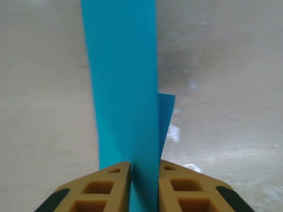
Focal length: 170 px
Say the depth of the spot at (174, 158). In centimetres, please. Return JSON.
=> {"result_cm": 15.9}
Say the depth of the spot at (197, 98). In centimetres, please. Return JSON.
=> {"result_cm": 14.3}
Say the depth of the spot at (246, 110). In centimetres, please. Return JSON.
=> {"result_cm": 13.8}
